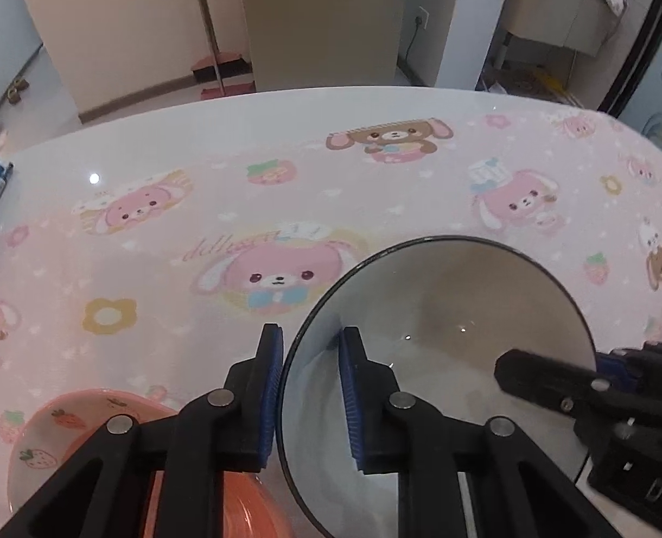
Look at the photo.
- Find a white bowl and give the pixel.
- (445, 322)
- The pink cartoon-animal tablecloth seen at (418, 197) is how far from the camera?
- ~7.9 in.
- Can the camera see the table right now?
- Yes.
